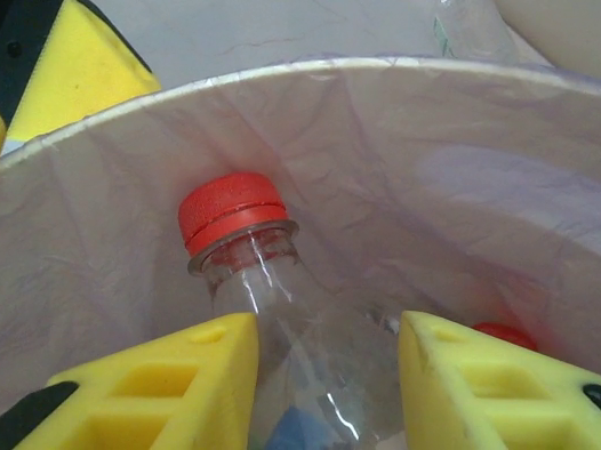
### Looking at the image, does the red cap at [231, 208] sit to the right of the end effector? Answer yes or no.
No

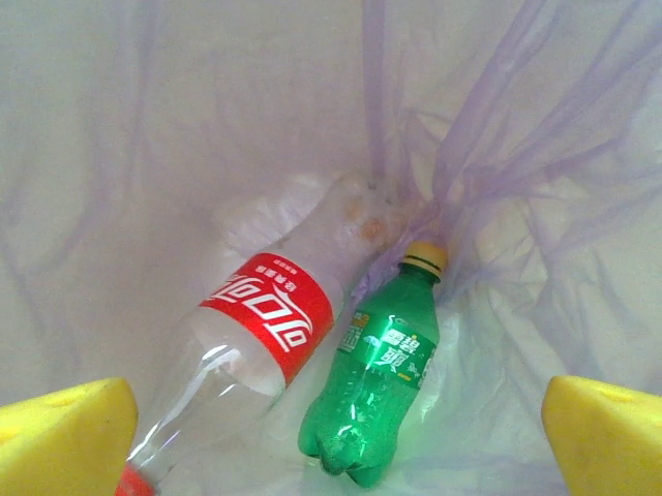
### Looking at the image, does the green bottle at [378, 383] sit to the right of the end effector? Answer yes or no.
Yes

